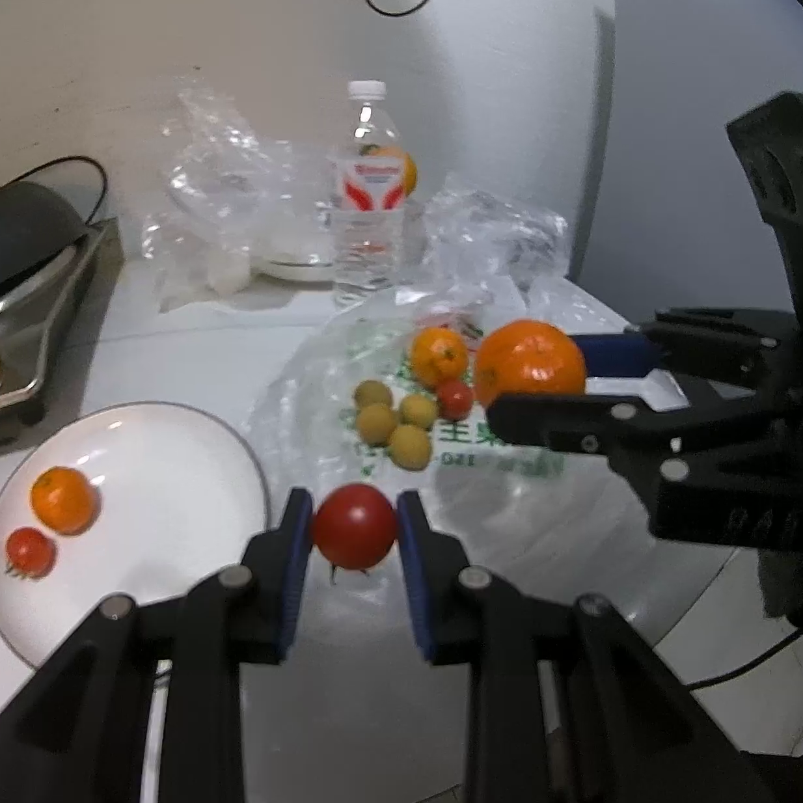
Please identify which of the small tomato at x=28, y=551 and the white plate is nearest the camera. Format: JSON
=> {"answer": "small tomato"}
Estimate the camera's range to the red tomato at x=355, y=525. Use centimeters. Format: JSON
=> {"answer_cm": 10.7}
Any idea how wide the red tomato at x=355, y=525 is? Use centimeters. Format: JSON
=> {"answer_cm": 2.5}
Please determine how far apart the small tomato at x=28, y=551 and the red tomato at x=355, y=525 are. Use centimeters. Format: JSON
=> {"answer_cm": 18.3}
